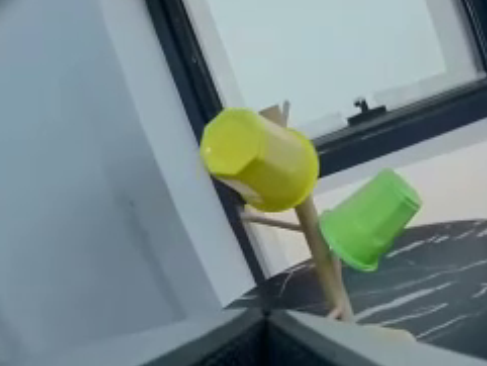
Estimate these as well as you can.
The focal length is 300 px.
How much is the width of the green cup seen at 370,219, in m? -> 0.059 metres.
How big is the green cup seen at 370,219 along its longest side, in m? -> 0.090 metres.
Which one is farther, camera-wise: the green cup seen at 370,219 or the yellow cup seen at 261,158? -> The green cup.
